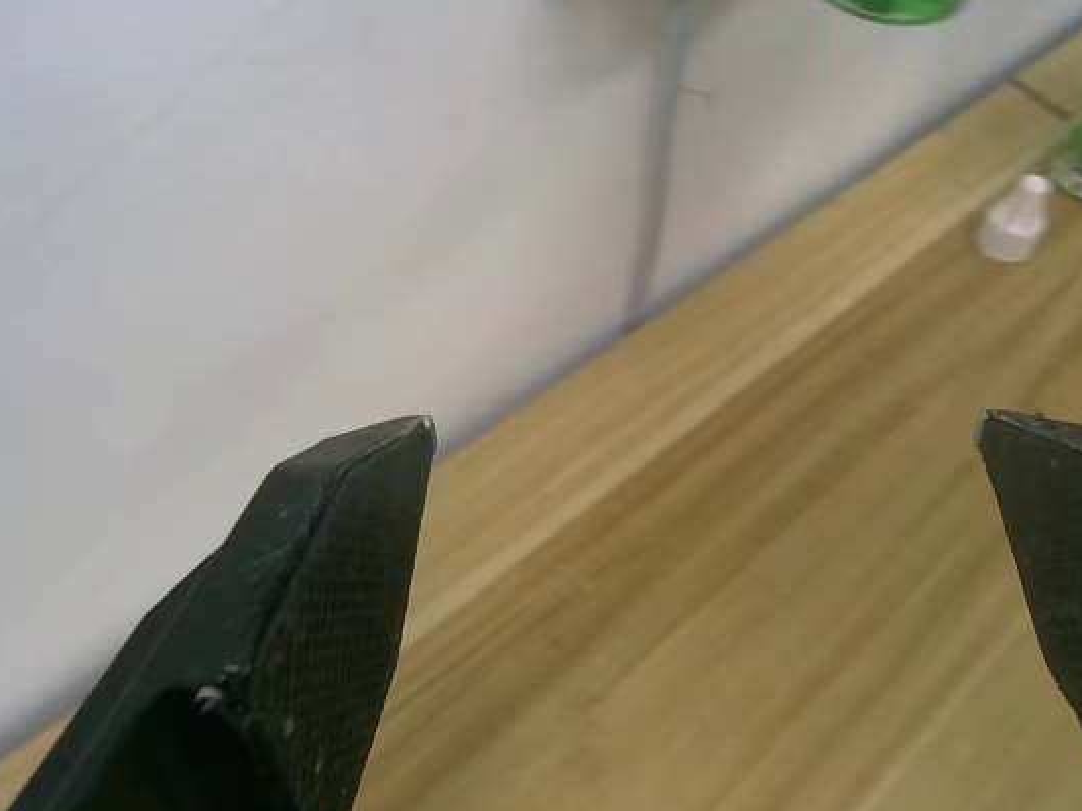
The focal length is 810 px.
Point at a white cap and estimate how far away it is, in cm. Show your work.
Position in the image: (1017, 222)
Endpoints: (994, 259), (1045, 178)
Size in the image = √((1045 - 994)² + (259 - 178)²) = 96 px
Physical size ≈ 4.3 cm
Depth = focal length × physical size / size in the image = 810 × 4.3 / 96 = 36.3 cm
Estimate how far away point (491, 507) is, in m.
0.303
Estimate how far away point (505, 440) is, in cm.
32.2
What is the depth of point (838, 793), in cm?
24.5
